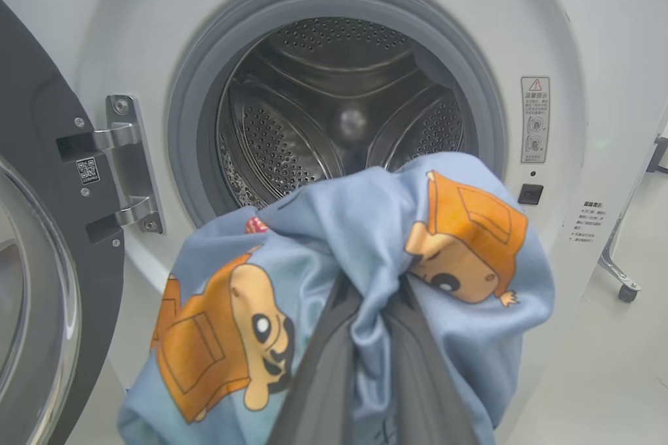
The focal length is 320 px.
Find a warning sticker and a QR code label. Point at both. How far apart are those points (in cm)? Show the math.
Warning sticker: at (535, 83), depth: about 26.8 cm
QR code label: at (86, 165), depth: about 24.7 cm
Offset across the image: about 37.2 cm
Depth offset = 26.8 - 24.7 = 2.1 cm
Distance = sqrt(offset across the image^2 + depth offset^2) = sqrt(37.2^2 + 2.1^2) = 37.3 cm
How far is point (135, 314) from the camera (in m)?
0.376
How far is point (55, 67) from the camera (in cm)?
21.4
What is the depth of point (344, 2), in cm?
25.5
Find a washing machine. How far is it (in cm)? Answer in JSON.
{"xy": [164, 96], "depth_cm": 27.8}
